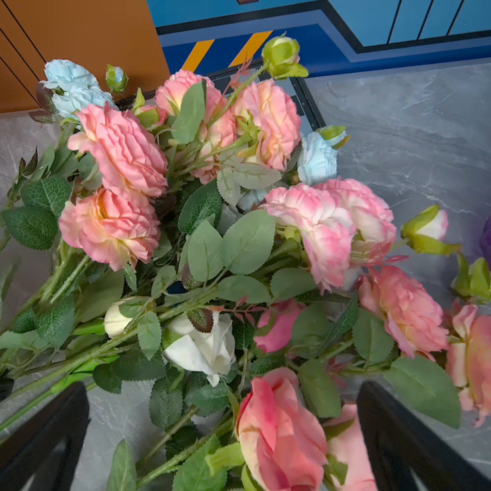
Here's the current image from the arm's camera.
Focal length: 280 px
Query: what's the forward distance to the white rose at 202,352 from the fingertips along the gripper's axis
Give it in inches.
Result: 3.3 inches
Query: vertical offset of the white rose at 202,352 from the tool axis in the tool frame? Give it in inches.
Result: 2.9 inches down
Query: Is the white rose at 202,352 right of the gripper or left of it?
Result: left
